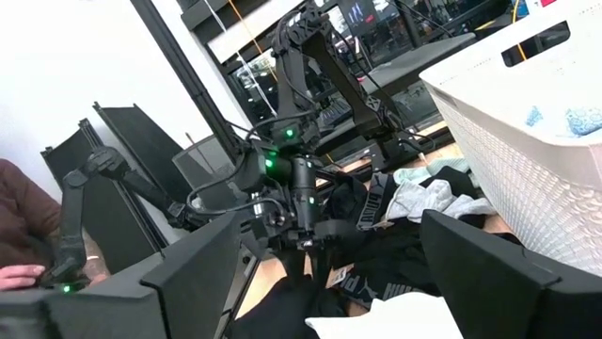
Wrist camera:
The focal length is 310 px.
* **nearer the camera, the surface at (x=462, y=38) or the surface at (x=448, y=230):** the surface at (x=448, y=230)
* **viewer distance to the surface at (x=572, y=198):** 139 mm
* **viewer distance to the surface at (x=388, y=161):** 777 mm
